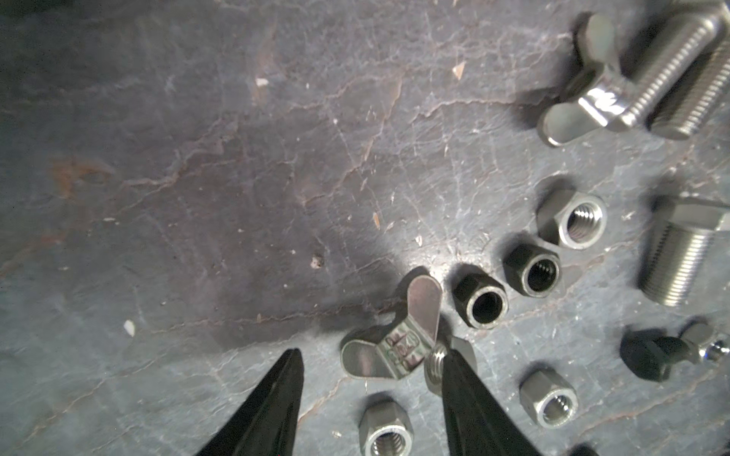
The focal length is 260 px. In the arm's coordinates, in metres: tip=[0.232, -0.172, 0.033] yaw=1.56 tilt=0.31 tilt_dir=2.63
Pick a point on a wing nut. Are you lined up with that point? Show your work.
Wing nut: pixel (395, 347)
Where the gripper would land: (360, 332)
Offset right in the picture ≈ 0.014 m
Offset up in the picture ≈ -0.002 m
Picture right, in the arm's axes = (cos(yaw), sin(yaw)) = (cos(1.56), sin(1.56)) = (0.011, 1.000)
Picture up, in the arm's axes = (-sin(yaw), cos(yaw)) = (-1.000, 0.011)
Move = offset right × picture right + offset up × picture up = 0.014 × (0.011, 1.000) + (-0.002) × (-1.000, 0.011) = (0.002, 0.014) m
Target = tip + move = (0.232, -0.172) + (0.002, 0.014) = (0.234, -0.158) m
Length of the move = √(0.002² + 0.014²) = 0.014 m
Lined up (within 0.02 m)? 0.014 < 0.02, so yes
